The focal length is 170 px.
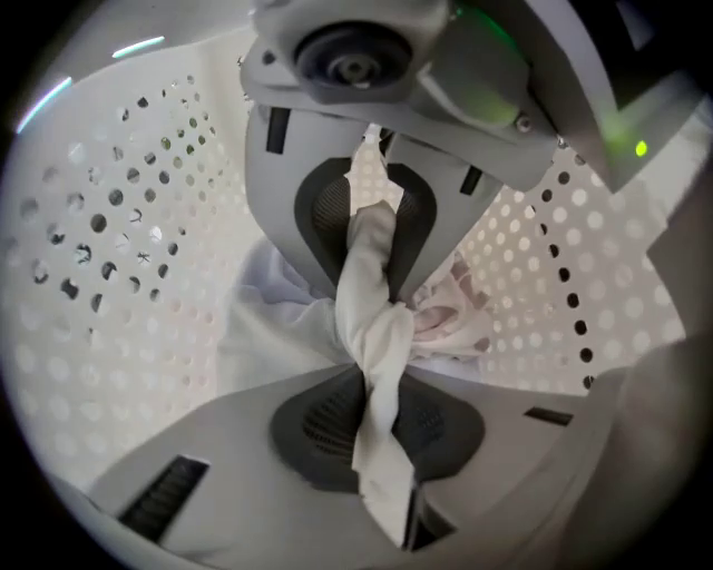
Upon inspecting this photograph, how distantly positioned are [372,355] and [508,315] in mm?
205

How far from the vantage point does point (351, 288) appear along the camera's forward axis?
105mm

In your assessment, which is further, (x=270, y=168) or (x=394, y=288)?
(x=394, y=288)

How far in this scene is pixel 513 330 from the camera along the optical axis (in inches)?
6.78

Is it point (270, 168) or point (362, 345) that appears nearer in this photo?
point (270, 168)

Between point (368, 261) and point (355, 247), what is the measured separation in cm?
1.2

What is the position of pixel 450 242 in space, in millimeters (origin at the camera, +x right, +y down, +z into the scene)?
(40, -18, 73)

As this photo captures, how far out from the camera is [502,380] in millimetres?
153

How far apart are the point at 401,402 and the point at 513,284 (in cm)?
23.2

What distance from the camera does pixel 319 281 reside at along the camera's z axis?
99 mm

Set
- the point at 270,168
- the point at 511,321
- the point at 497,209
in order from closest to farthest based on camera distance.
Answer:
the point at 270,168, the point at 511,321, the point at 497,209

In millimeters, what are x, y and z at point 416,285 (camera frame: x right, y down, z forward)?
(33, 3, 108)

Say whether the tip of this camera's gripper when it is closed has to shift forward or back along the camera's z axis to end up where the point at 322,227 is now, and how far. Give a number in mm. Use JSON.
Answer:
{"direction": "back", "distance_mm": 29}

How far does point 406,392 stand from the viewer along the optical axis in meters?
0.078

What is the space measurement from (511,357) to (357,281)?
0.215 metres

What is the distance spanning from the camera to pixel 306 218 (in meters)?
0.069

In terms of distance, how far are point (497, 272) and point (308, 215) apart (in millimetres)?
263

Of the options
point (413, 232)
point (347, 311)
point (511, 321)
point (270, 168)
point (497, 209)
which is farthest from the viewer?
point (497, 209)

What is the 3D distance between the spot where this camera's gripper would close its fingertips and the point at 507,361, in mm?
180

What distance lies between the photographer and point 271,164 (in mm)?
46

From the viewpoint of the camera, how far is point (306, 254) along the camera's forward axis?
3.16 inches

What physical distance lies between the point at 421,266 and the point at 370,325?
0.153ft

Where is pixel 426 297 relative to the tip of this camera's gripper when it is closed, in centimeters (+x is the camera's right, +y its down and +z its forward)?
(3.8, -4.0, 1.4)

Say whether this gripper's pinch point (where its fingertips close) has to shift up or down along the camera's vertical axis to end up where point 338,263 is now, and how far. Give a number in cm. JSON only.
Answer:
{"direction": "up", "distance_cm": 6.4}

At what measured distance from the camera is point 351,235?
0.111 metres

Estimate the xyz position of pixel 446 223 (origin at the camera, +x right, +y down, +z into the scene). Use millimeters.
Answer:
(34, -24, 65)

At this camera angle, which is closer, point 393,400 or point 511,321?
point 393,400
